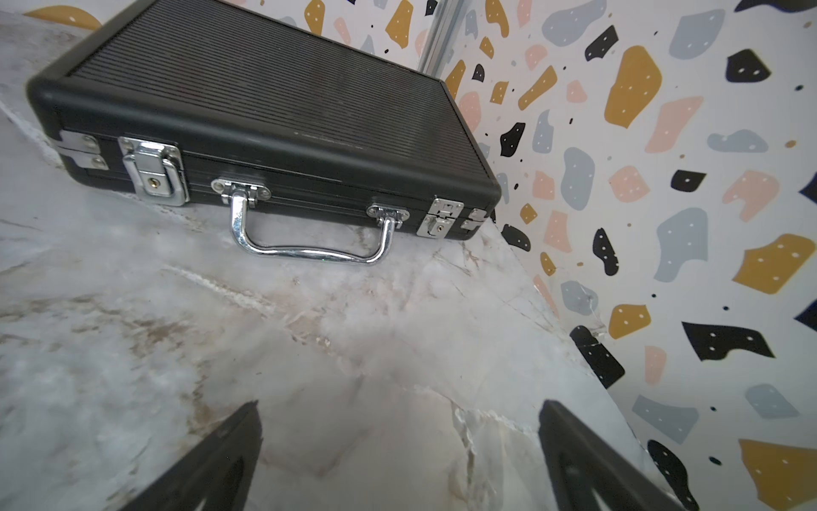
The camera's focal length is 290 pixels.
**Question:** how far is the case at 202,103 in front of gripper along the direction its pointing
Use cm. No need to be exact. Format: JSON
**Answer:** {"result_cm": 13}

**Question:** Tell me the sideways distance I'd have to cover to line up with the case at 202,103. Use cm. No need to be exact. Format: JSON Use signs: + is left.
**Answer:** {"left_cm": 12}

